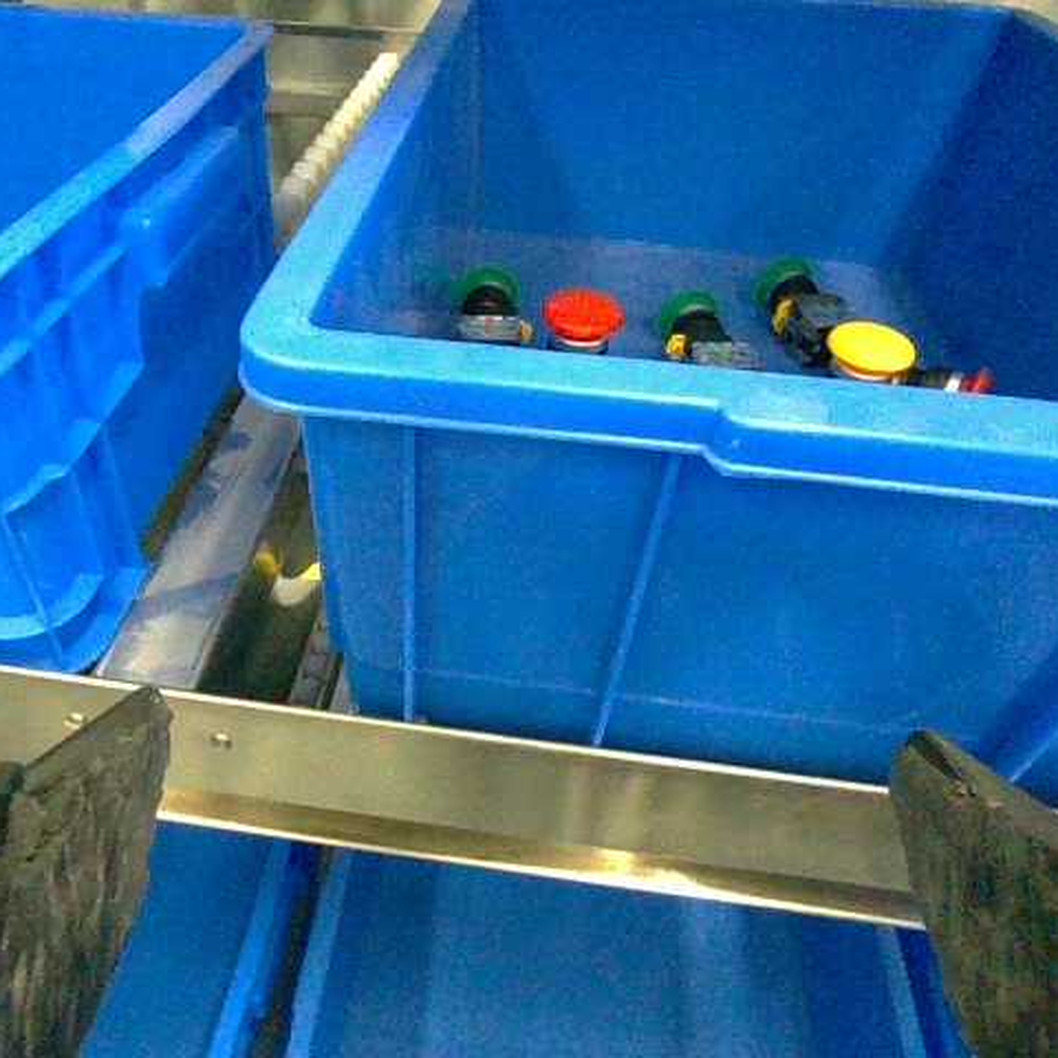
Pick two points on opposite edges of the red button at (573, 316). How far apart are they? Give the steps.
True size ≈ 4.0 cm
Edge pixels: (543, 316), (622, 316)
Size in the image = 622 − 543 = 79 px
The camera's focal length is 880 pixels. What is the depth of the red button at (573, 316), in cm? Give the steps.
Depth = focal length × true size ÷ size in the image = 880 × 4.0 ÷ 79 = 44.6 cm
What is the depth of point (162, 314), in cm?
35.9
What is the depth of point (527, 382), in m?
0.20
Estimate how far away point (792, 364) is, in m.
0.52
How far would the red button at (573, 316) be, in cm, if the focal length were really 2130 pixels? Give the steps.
Depth = focal length × true size ÷ size in the image = 2130 × 4.0 ÷ 79 = 107.8 cm
